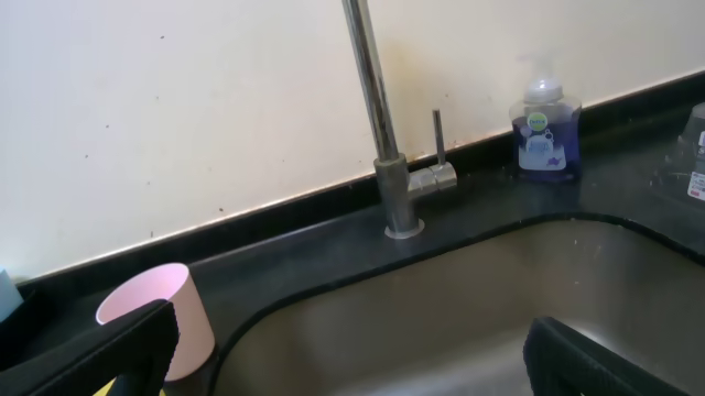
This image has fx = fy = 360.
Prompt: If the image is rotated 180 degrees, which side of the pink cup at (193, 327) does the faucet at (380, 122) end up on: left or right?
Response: left

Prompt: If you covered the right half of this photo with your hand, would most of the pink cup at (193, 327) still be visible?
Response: yes

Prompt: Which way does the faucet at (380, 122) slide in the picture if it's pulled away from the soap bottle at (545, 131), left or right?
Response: left

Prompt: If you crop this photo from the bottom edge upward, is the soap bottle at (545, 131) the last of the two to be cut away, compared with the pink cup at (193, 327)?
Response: yes

